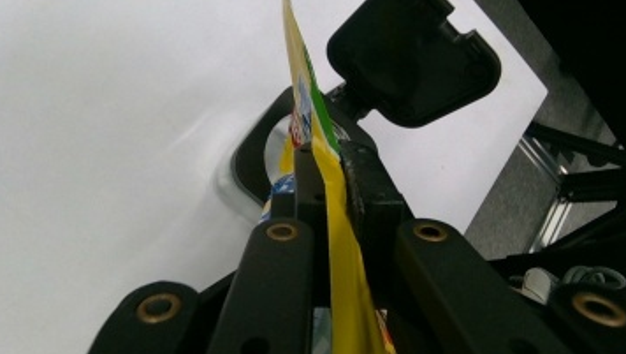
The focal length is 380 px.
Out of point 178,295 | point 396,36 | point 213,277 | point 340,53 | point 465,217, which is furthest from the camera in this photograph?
point 465,217

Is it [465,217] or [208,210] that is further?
[465,217]

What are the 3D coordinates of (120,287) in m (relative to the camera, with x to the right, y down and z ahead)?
(-0.125, 0.072, 0.243)

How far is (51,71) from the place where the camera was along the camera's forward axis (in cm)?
23.9

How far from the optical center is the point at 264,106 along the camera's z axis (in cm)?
29.6

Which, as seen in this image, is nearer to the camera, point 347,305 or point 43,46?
point 347,305

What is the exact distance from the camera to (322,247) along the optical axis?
0.285 ft

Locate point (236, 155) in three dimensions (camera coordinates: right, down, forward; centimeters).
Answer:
(-4.1, -1.1, 20.2)

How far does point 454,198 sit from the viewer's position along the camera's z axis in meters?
0.361

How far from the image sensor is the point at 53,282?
0.228 metres

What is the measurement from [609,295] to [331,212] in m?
0.051

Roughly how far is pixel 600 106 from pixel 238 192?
1.468 m

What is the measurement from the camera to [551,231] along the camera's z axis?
1391 mm

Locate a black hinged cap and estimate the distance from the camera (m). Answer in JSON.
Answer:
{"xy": [414, 50], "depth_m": 0.186}

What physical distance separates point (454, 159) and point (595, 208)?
1465 millimetres

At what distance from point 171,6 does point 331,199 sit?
252 millimetres

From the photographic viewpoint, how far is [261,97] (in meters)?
0.295

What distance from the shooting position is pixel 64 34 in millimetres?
244
